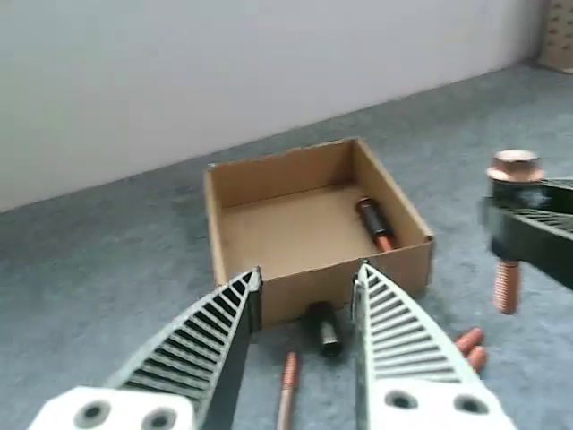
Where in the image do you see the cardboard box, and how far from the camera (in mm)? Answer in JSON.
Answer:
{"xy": [398, 267], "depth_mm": 283}

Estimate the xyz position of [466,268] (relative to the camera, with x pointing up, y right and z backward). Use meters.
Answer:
(-0.041, 0.139, -0.315)

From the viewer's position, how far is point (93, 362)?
0.295 metres

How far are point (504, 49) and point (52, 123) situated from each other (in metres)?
0.573

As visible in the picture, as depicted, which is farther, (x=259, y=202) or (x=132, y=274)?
(x=259, y=202)

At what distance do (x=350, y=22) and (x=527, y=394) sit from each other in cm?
39.9

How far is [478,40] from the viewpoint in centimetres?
53.2

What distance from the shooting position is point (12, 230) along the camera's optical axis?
43.3 centimetres

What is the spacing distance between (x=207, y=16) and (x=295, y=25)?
95 mm

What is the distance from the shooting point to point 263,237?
367 millimetres

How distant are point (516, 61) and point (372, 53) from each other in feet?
0.781

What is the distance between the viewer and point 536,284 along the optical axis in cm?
29.5

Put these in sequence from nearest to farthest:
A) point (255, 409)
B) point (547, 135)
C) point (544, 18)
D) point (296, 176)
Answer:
point (255, 409) → point (296, 176) → point (547, 135) → point (544, 18)

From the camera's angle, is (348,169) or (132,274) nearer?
(132,274)

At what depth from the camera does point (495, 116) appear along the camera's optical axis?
1.578ft

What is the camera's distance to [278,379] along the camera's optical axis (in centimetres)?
26.6

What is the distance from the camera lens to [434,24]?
496 mm

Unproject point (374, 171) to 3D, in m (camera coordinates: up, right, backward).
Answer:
(0.038, 0.077, -0.351)

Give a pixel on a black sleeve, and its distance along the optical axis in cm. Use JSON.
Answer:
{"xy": [373, 223], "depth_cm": 34.1}

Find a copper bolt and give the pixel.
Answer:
(507,285)
